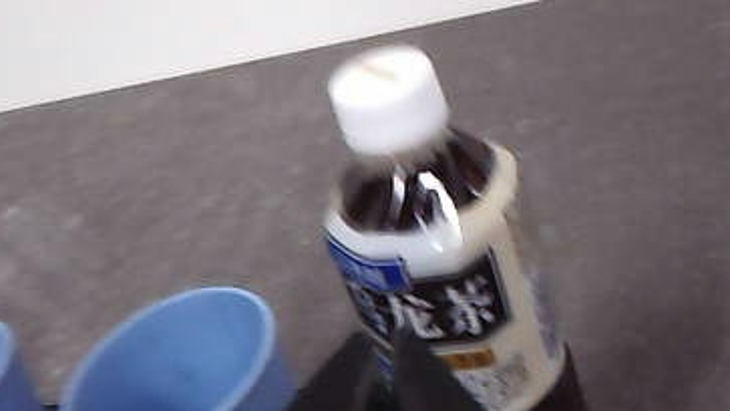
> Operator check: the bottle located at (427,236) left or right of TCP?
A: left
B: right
B
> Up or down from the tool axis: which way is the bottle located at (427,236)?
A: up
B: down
B
